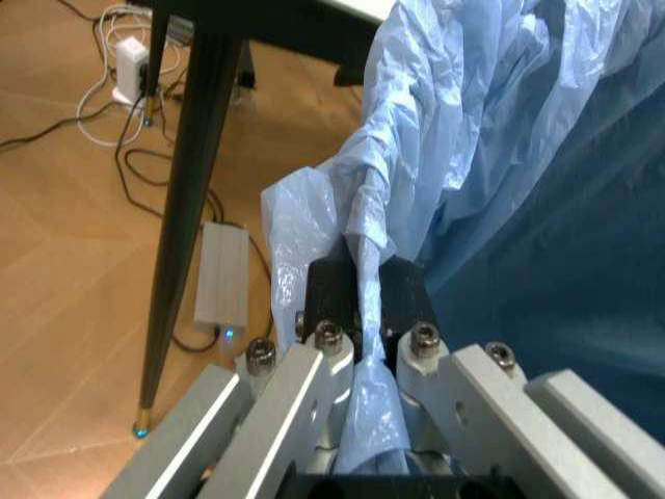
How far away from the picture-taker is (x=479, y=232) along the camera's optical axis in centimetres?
18.1

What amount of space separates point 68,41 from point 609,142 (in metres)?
1.507

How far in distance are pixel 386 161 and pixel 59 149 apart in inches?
45.68

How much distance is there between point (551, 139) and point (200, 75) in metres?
0.307

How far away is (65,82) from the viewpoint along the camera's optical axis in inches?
41.65

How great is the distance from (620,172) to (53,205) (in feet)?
3.668

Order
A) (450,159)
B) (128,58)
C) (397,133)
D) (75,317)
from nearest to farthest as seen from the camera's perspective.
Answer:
1. (397,133)
2. (450,159)
3. (75,317)
4. (128,58)

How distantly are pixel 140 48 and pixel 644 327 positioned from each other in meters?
1.246

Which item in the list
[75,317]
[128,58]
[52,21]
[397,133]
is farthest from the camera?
[52,21]

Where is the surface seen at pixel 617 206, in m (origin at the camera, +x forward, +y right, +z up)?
(0.168, 0.145, 0.017)

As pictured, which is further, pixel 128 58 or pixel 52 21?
pixel 52 21

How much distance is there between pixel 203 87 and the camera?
0.339m

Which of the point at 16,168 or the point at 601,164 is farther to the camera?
the point at 16,168

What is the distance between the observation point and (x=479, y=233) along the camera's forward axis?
0.593ft

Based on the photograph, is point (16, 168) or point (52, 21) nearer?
point (16, 168)

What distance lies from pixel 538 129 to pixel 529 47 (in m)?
0.028

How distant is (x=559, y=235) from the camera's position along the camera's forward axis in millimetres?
184

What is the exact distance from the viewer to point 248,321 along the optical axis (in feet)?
3.090

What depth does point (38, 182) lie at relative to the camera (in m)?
0.878

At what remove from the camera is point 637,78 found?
0.154m

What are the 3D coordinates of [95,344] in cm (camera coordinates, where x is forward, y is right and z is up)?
(76.2, -54.0, -16.0)

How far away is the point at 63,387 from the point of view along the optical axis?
703mm

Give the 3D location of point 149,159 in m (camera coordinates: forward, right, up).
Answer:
(1.054, -0.574, 0.217)
